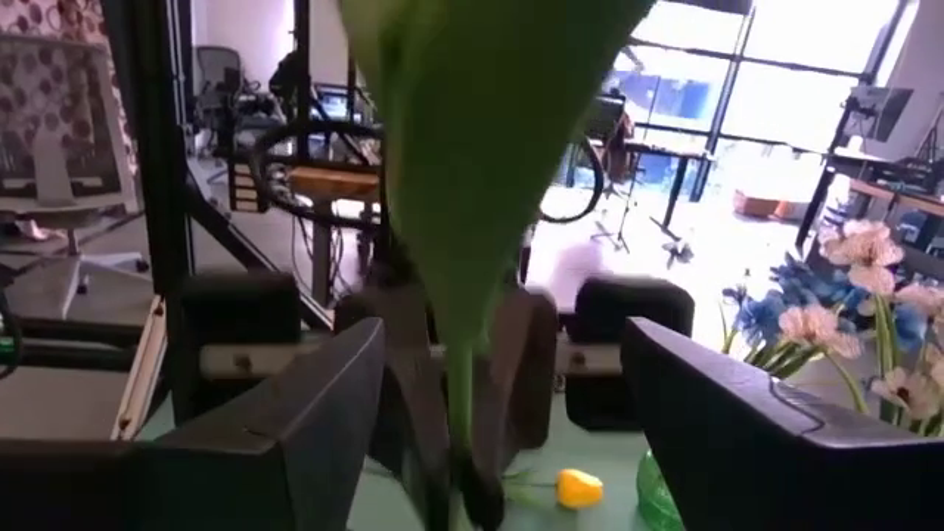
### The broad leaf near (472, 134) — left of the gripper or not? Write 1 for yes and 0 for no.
1

